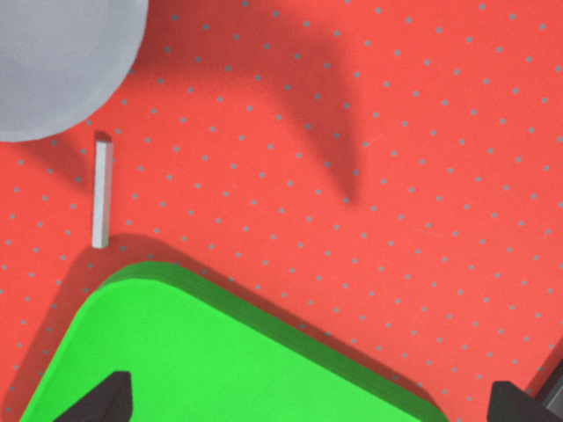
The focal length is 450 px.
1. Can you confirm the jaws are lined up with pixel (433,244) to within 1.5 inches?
No
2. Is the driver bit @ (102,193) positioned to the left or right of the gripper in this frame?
Left
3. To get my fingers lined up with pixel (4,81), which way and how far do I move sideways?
Left: 4.0 inches
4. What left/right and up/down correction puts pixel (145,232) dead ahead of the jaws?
Left: 2.4 inches, up: 0.9 inches
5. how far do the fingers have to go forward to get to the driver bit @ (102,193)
2.4 inches
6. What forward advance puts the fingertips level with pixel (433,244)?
2.5 inches
